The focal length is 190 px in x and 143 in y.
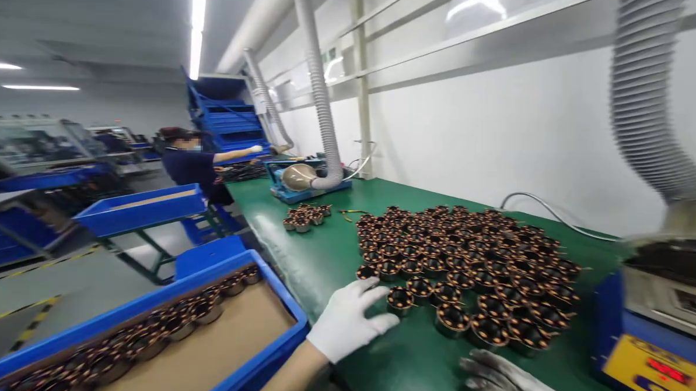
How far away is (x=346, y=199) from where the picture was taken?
3.751 ft

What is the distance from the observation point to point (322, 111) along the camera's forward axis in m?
0.83

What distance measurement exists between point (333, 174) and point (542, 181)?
1.01m

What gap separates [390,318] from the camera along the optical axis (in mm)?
289

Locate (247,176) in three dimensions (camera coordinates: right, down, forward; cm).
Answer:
(-76.0, -19.0, 148.0)

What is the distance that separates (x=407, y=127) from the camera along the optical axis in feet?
3.10

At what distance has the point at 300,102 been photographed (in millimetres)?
1569

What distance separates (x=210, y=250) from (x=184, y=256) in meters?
0.14

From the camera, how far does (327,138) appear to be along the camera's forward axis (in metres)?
0.85

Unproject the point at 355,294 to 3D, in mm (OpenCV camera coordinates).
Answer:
(14, 222, 318)

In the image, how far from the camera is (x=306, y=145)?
6.060 feet

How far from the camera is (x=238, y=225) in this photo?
6.711 ft

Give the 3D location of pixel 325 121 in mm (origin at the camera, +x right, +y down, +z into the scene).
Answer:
(-101, -445, 847)

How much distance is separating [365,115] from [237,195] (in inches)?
37.62

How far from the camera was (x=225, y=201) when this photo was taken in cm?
213.4
